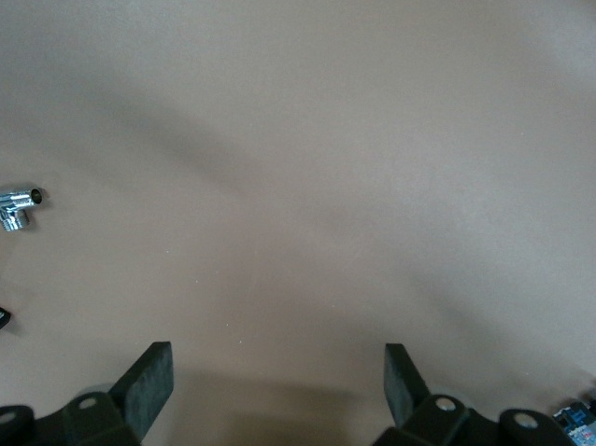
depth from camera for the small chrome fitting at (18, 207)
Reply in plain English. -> The estimated depth of the small chrome fitting at (18, 207) from the camera is 33.0 cm.
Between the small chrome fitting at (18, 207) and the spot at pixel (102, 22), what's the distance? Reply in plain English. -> The small chrome fitting at (18, 207) and the spot at pixel (102, 22) are 18.1 cm apart.
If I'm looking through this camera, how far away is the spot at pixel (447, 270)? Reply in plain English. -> From the viewpoint of this photo, the spot at pixel (447, 270) is 38.1 cm away.
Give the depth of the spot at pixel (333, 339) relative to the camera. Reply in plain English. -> Looking through the camera, the spot at pixel (333, 339) is about 40.2 cm away.
